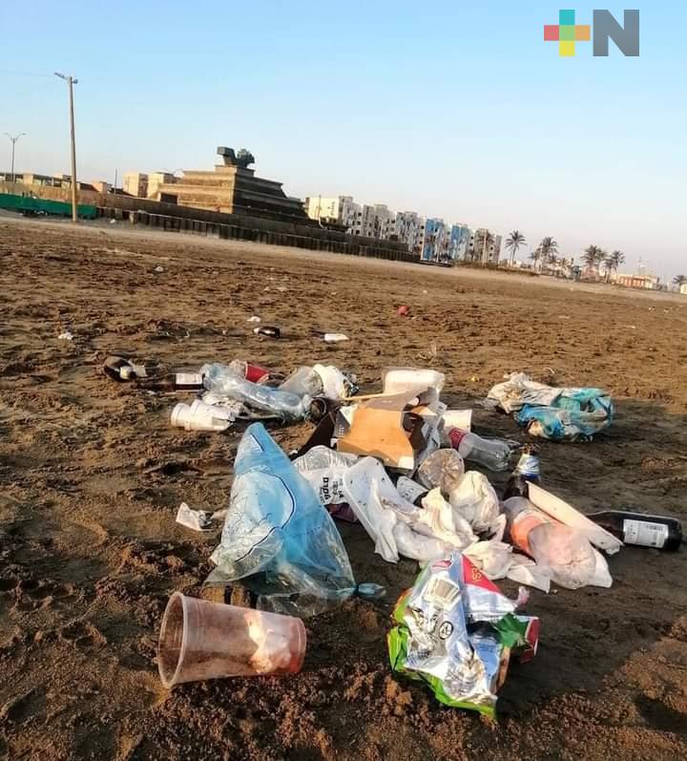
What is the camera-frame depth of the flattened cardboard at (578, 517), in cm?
270.1
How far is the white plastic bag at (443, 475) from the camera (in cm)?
304.1
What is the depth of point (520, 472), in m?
3.012
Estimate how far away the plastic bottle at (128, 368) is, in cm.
446.5
